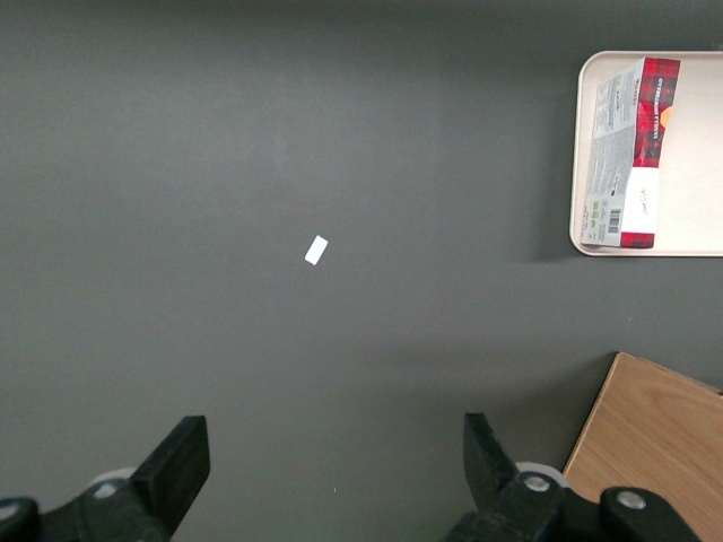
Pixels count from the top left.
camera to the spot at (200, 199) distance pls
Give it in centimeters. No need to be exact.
~59 centimeters
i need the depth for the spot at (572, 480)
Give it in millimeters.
~610 millimeters
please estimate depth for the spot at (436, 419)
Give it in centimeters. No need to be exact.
~63 centimeters
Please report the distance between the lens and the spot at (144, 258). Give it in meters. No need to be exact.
~0.60 meters
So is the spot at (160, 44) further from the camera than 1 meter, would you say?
No
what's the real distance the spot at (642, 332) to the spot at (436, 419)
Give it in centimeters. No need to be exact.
~32 centimeters
